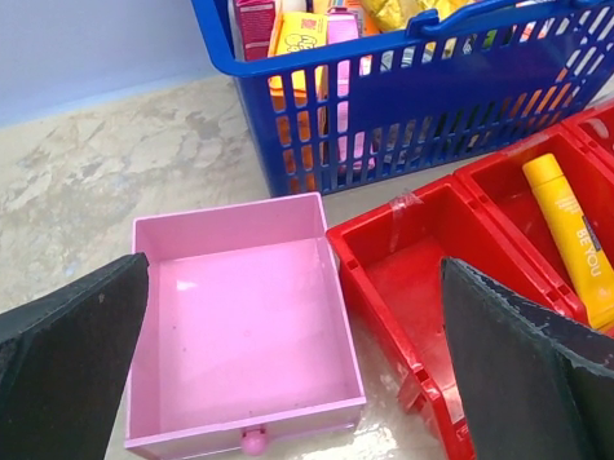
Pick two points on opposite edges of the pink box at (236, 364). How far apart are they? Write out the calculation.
True span: about 17.9 cm
Edge pixels: (213, 209), (250, 453)
Span in the image = sqrt((250 - 213)^2 + (453 - 209)^2) = 247 px
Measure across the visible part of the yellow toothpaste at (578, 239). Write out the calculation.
True span: about 3.2 cm
Edge pixels: (558, 250), (593, 232)
Span in the image = sqrt((593 - 558)^2 + (250 - 232)^2) = 39 px
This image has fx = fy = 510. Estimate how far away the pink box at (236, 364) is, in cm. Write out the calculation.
Depth = focal length * true span / span in the image = 510 * 17.9 / 247 = 37.0 cm
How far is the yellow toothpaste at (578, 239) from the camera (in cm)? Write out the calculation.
Depth = focal length * true span / span in the image = 510 * 3.2 / 39 = 41.8 cm
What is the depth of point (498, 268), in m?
0.390
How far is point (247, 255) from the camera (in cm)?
45.1
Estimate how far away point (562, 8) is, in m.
0.352
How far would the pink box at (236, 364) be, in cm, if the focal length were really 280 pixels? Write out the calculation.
Depth = focal length * true span / span in the image = 280 * 17.9 / 247 = 20.3 cm
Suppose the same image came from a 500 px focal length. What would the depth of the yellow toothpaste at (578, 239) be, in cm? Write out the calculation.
Depth = focal length * true span / span in the image = 500 * 3.2 / 39 = 41.0 cm
